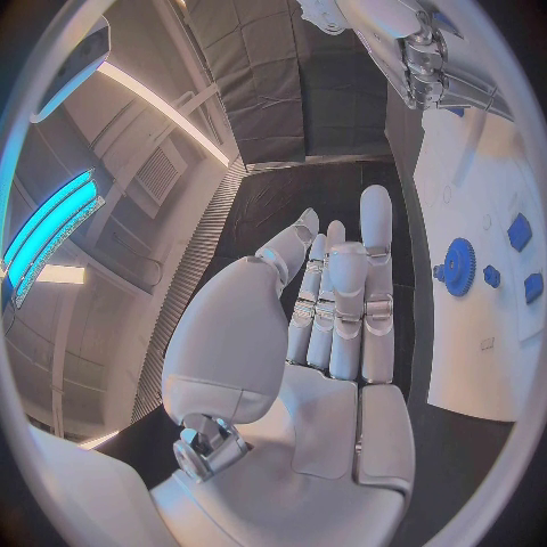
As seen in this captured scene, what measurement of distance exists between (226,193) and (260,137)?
0.61m

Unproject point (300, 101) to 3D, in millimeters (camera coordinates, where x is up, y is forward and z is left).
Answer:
(1058, 902, -182)

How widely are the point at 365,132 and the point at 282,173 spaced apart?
78.2 centimetres

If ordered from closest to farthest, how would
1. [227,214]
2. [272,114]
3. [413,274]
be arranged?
[413,274] → [272,114] → [227,214]

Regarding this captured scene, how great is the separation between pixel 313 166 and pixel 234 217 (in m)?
0.78

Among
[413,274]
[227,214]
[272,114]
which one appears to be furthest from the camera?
[227,214]

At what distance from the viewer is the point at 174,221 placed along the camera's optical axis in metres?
1.65

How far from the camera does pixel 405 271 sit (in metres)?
0.63

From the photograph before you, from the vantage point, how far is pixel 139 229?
4.689 ft

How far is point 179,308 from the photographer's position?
44.20 inches

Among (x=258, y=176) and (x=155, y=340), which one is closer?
(x=155, y=340)

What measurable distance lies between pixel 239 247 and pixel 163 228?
1.32 m

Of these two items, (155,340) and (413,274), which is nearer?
(413,274)

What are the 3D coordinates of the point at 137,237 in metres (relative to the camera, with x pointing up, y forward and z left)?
(0.359, 1.413, 1.682)

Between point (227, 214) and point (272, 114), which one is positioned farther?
point (227, 214)

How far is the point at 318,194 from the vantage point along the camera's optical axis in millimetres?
1038

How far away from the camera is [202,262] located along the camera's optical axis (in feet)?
4.05

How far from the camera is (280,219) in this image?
1.08 meters

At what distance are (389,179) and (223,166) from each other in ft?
6.45

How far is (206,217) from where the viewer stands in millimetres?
1515

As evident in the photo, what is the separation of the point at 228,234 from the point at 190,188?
120.8cm

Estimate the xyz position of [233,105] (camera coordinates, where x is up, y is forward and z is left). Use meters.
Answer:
(1.204, 1.037, 0.385)

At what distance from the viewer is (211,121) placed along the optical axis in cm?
199.6
